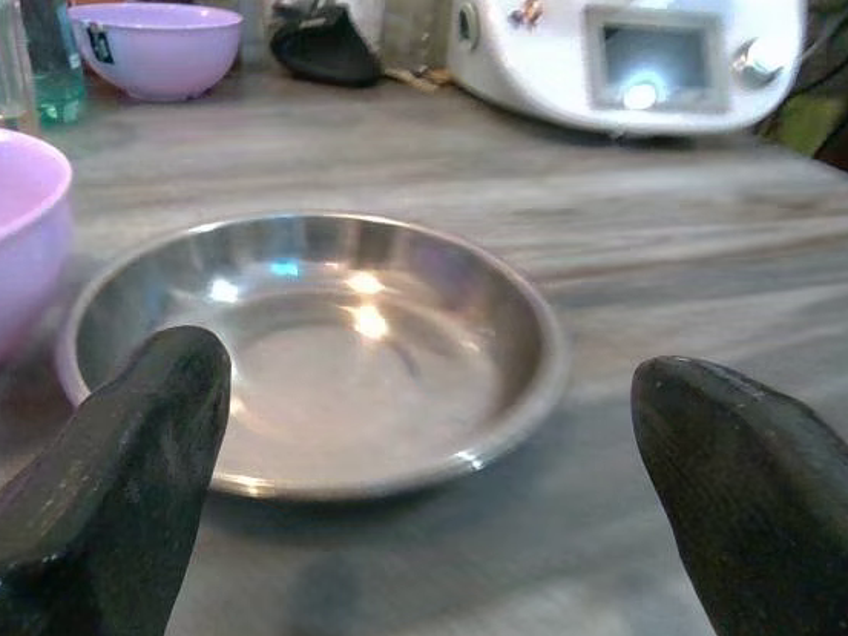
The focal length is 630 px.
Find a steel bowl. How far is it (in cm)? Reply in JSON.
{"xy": [396, 357], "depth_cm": 22.8}
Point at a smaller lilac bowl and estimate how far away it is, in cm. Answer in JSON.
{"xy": [158, 51], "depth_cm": 47.0}
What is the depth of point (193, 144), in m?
0.426
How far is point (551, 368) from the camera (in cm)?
18.6
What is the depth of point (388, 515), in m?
0.171
